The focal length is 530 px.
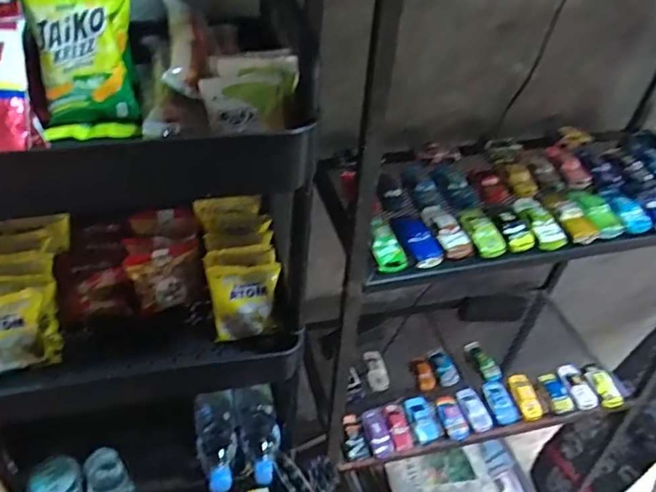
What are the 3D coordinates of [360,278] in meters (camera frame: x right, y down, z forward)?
(0.036, 0.036, 0.604)

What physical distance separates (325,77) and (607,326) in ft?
3.14

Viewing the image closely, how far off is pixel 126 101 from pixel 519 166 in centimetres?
53.9

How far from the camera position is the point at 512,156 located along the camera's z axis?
0.81 meters

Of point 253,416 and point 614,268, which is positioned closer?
point 253,416

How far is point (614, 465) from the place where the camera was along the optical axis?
145.3 centimetres

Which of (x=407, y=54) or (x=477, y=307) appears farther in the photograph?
(x=477, y=307)

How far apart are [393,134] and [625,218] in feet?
1.08

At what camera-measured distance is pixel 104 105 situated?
52.7 centimetres

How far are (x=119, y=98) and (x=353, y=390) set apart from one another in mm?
636

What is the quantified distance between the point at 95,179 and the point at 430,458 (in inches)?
38.67

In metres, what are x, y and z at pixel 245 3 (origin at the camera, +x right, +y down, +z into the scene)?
(-0.105, -0.309, 0.674)

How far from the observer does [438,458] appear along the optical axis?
1262 millimetres

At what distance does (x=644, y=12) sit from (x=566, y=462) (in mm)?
1190

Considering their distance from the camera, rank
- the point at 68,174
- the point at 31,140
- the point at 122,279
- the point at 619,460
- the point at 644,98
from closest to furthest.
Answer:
the point at 31,140, the point at 122,279, the point at 644,98, the point at 68,174, the point at 619,460

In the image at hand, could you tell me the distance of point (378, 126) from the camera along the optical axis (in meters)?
0.49

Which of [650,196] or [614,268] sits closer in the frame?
[650,196]

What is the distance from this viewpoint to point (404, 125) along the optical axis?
822 mm

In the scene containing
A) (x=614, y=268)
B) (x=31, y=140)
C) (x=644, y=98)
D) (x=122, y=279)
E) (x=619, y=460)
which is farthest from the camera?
(x=619, y=460)

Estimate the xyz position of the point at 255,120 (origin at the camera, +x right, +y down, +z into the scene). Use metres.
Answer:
(-0.065, -0.112, 0.474)

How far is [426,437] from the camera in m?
0.90

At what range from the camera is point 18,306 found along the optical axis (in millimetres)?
628

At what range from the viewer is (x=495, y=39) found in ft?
2.57
